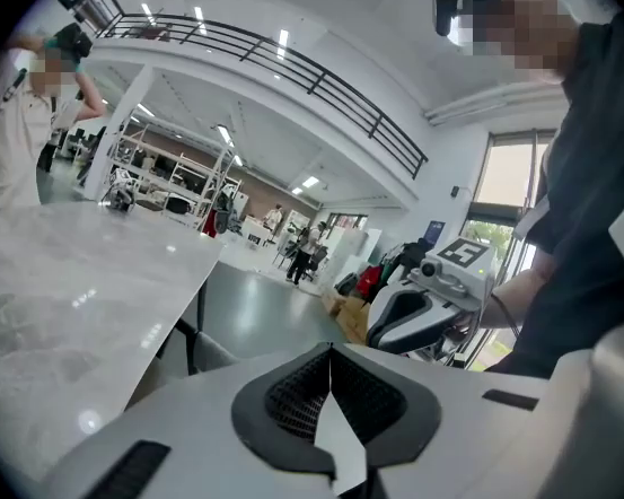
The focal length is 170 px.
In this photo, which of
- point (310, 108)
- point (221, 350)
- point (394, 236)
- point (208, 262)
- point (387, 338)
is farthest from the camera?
point (394, 236)

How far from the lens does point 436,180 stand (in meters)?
2.64

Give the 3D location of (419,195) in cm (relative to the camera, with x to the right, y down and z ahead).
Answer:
(205.1, -107.1, 287.3)

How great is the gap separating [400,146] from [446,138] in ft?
3.87

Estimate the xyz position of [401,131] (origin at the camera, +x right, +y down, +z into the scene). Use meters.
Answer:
(1.678, -2.339, 2.714)

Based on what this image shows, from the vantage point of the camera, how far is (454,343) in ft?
0.48

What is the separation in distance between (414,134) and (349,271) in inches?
128.70

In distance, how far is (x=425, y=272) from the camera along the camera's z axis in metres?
0.20

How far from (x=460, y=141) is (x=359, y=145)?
2.18 meters

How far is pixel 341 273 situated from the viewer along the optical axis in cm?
341.4

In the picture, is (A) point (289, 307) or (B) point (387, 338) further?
(A) point (289, 307)

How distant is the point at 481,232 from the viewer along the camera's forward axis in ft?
6.21

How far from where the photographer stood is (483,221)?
1866 millimetres

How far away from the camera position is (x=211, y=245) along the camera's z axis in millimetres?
788

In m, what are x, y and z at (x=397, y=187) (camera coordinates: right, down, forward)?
(1.533, -1.139, 2.787)

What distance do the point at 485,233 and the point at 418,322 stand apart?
118.54 inches

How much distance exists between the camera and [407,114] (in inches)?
110.02

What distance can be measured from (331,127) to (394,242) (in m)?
2.30

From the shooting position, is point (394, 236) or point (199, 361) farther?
point (394, 236)

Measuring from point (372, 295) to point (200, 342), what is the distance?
8.786 feet

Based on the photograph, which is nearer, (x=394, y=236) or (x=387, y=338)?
(x=387, y=338)

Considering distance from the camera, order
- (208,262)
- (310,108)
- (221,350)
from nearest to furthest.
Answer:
1. (221,350)
2. (208,262)
3. (310,108)

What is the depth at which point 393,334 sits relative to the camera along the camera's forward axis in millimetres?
137
